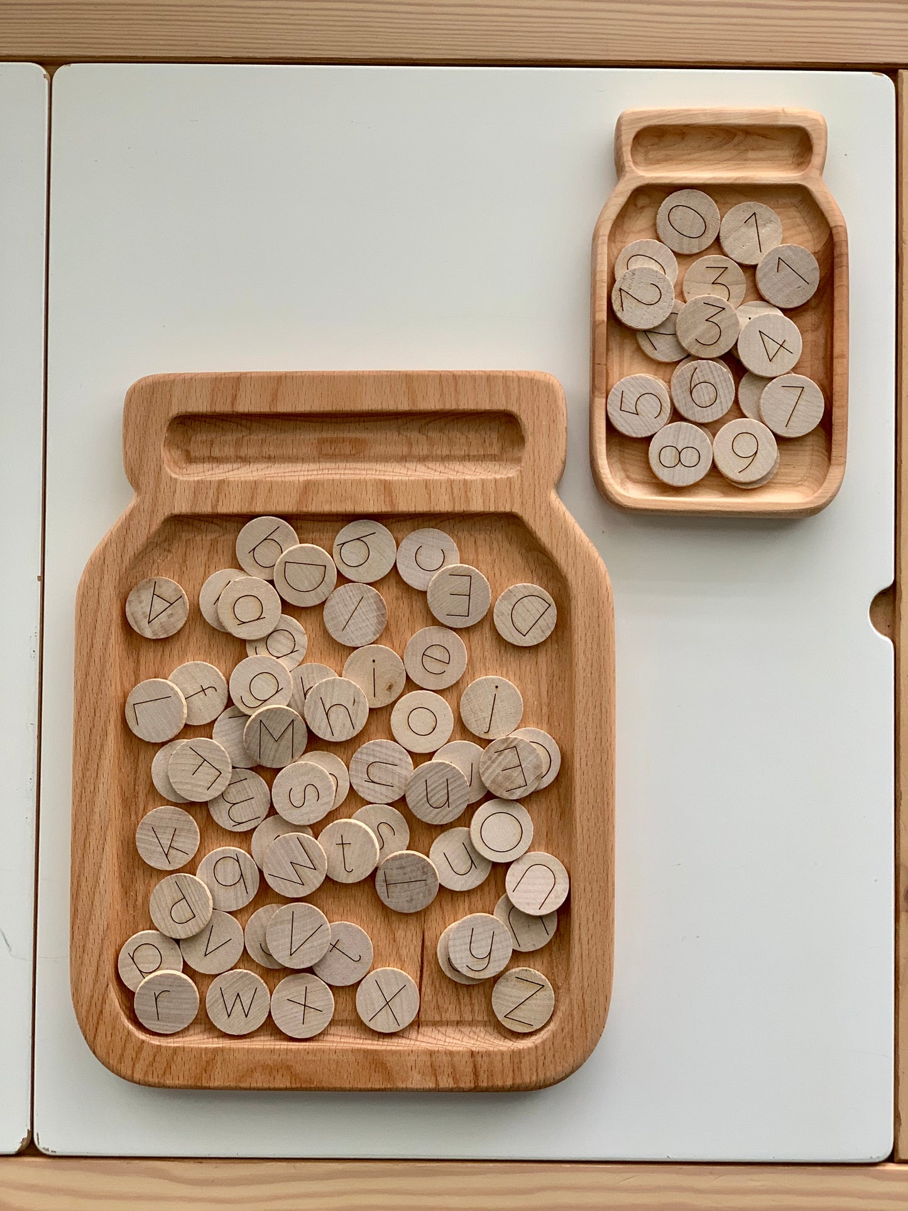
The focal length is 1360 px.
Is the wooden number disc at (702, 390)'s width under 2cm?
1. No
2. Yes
1

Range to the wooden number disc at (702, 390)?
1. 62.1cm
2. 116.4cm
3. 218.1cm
1

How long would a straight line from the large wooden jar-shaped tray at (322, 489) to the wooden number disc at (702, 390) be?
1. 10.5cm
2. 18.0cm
2

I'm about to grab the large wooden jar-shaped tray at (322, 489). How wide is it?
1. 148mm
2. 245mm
2

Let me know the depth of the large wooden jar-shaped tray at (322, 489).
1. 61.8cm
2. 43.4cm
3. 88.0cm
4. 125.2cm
1

